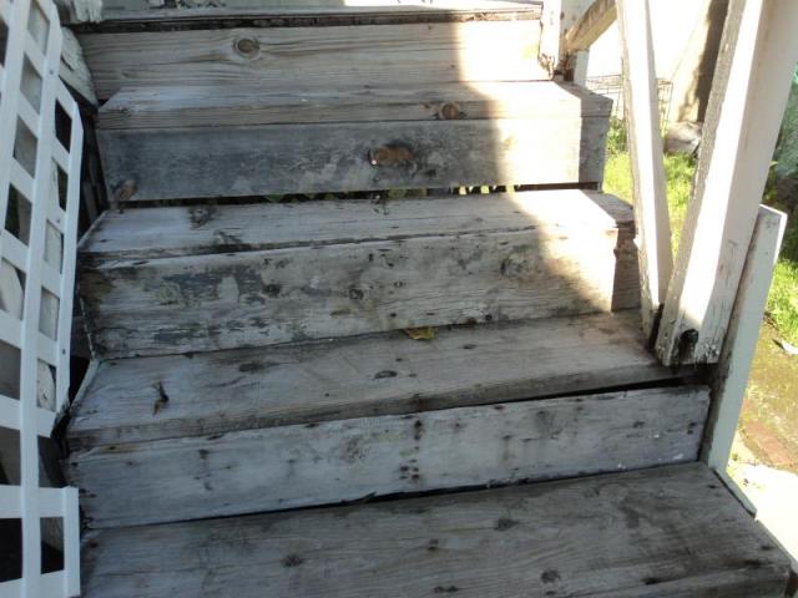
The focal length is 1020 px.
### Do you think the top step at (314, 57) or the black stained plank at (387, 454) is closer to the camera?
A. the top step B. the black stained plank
B. the black stained plank

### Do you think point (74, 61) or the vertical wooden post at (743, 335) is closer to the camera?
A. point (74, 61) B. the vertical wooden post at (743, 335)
B. the vertical wooden post at (743, 335)

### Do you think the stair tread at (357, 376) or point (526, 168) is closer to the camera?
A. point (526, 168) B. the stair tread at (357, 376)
B. the stair tread at (357, 376)

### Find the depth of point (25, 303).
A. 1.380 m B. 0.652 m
A. 1.380 m

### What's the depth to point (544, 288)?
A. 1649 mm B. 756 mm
A. 1649 mm

